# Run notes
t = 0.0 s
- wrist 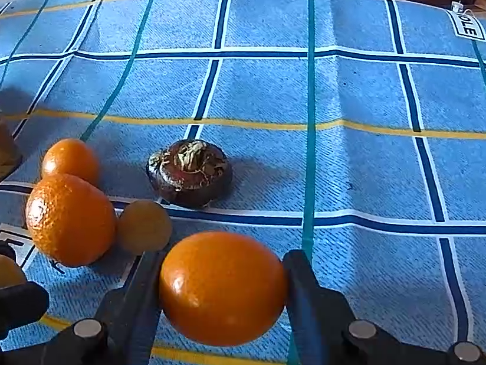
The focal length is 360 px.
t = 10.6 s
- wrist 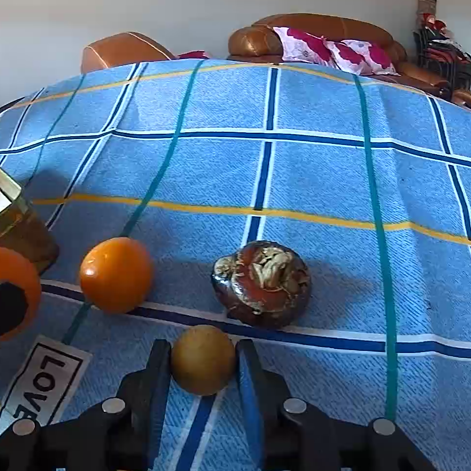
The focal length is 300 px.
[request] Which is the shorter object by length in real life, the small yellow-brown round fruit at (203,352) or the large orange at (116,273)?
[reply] the small yellow-brown round fruit
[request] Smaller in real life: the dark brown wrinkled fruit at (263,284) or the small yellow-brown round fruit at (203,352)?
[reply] the small yellow-brown round fruit
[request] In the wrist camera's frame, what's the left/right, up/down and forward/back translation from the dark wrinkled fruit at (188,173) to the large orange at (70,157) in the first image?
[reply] left 6.6 centimetres, up 0.8 centimetres, forward 0.4 centimetres
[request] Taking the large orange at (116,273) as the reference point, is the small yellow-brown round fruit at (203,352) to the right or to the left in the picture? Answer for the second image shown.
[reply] right
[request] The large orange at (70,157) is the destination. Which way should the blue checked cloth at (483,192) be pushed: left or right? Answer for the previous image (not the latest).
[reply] left
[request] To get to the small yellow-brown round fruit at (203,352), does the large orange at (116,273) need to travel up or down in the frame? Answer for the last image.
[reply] down
